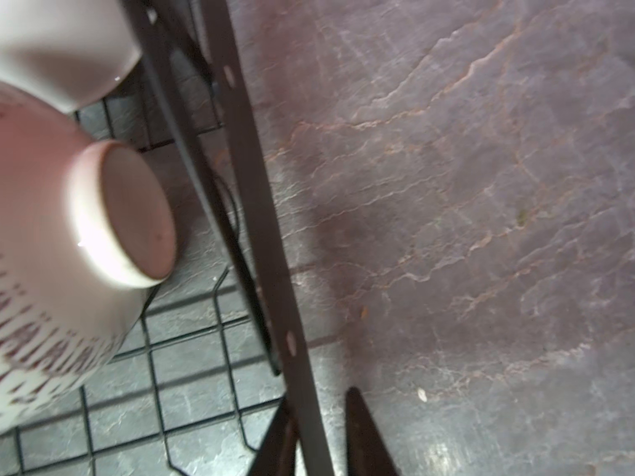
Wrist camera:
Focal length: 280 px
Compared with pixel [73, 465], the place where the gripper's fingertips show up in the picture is higher.
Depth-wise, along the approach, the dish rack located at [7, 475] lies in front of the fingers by 2.5 centimeters.
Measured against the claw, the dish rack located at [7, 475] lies left.
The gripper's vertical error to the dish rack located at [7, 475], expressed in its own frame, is 8.7 centimeters down.
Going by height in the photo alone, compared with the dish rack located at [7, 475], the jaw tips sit higher.
